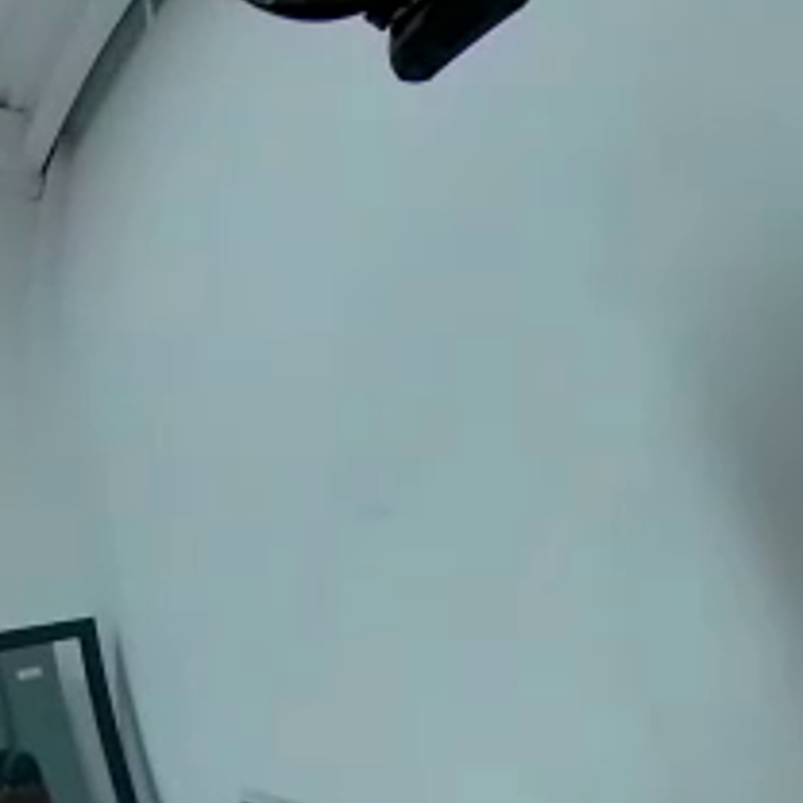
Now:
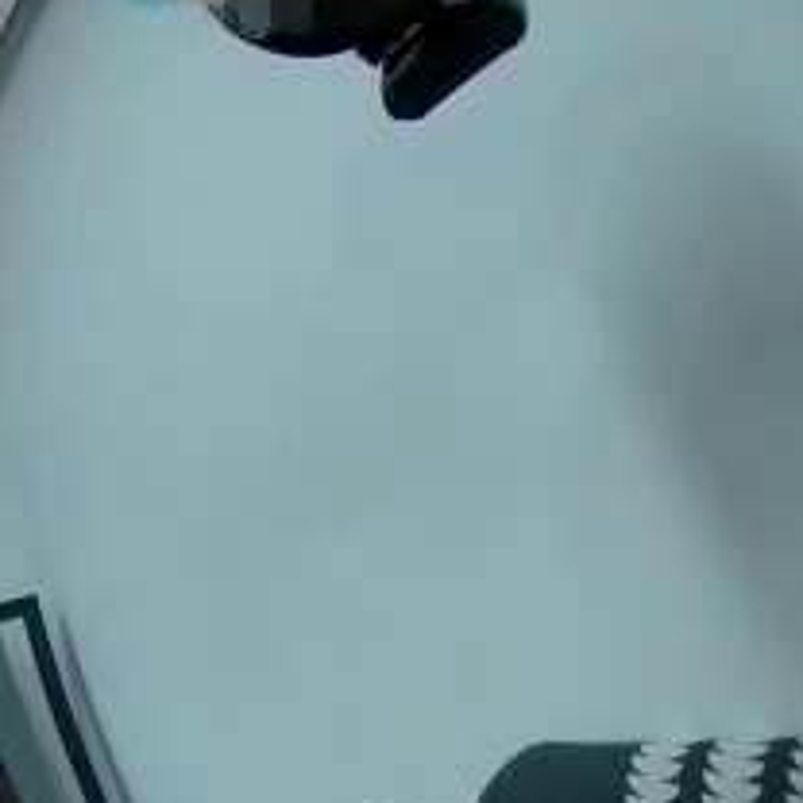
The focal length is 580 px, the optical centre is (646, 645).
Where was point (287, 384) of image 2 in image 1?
[370, 453]
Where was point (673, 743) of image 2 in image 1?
out of view
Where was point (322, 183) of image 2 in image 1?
[416, 259]
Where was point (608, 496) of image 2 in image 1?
[687, 600]
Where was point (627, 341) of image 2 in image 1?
[716, 453]
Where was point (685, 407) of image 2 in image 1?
[770, 522]
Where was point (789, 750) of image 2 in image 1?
out of view
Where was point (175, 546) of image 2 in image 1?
[242, 591]
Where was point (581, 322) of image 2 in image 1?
[671, 429]
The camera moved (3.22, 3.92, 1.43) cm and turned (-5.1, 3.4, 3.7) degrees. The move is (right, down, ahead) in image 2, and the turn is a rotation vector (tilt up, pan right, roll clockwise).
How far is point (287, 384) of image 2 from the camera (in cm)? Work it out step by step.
Same point in image 1: (370, 453)
Lens distortion: too large to triangulate
Depth by eye ~ 54.6 cm
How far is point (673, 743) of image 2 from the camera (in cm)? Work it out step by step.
Same point in image 1: out of view, so can't triangulate
Depth by eye ~ 49.4 cm
